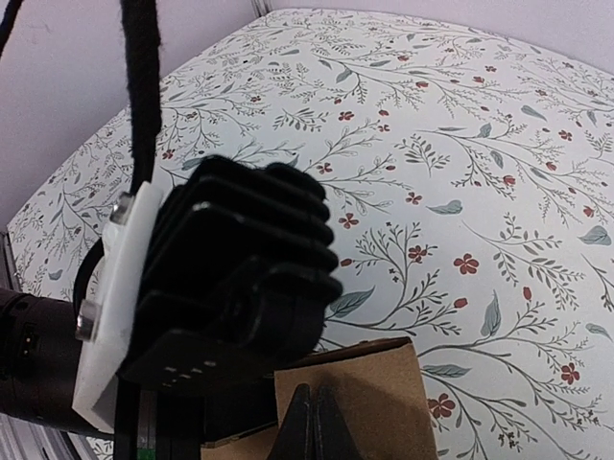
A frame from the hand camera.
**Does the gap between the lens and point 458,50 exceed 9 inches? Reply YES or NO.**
YES

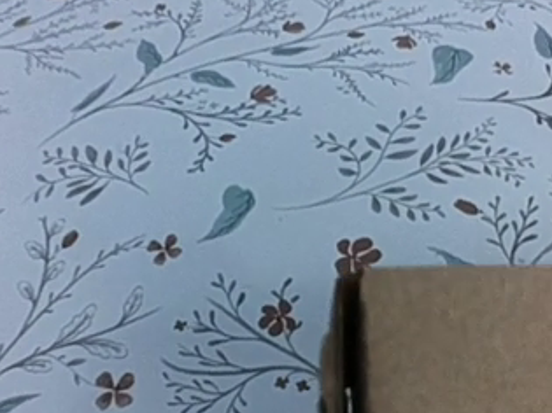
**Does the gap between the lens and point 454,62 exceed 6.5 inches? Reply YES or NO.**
YES

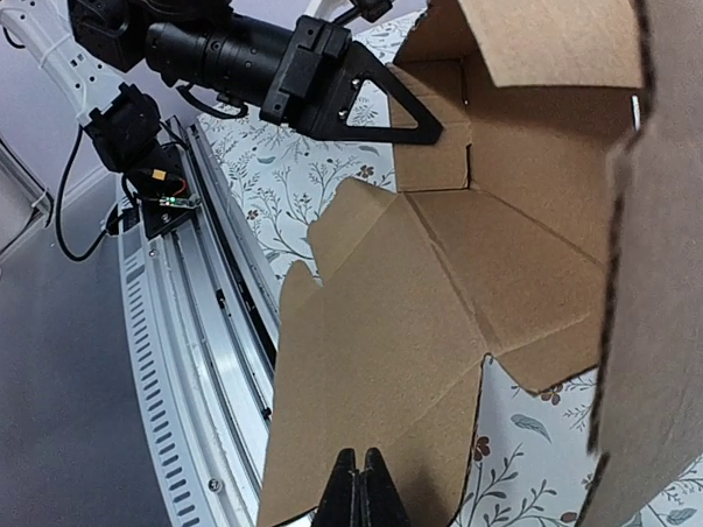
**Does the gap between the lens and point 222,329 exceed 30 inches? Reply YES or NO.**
NO

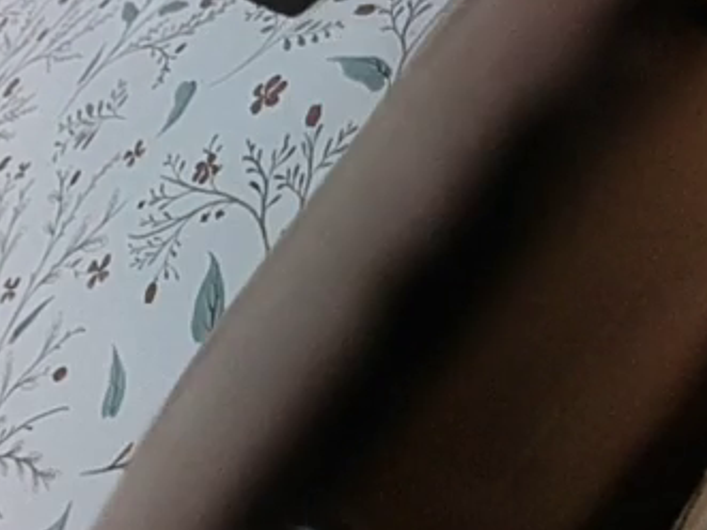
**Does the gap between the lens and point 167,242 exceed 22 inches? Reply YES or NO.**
NO

